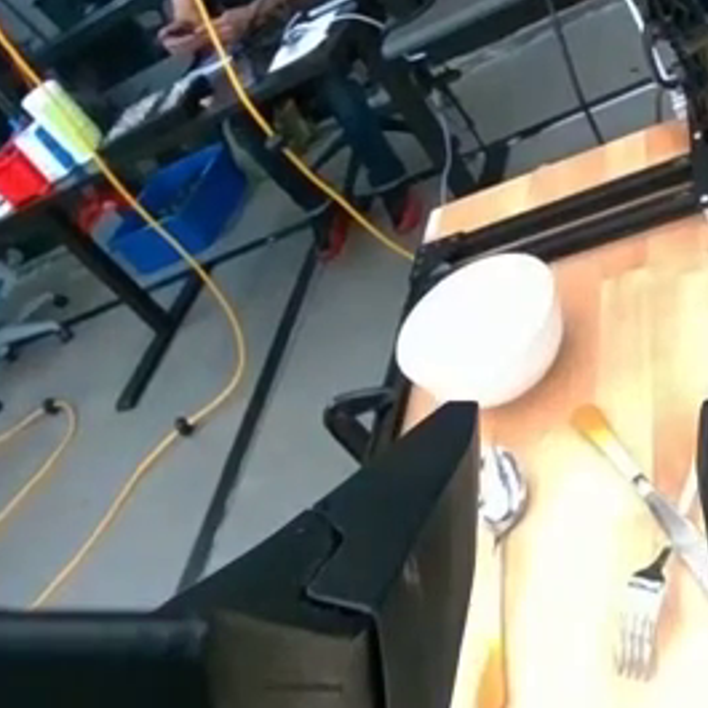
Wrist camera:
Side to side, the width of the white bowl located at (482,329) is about 139 millimeters.
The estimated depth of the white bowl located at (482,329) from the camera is 766 millimeters.
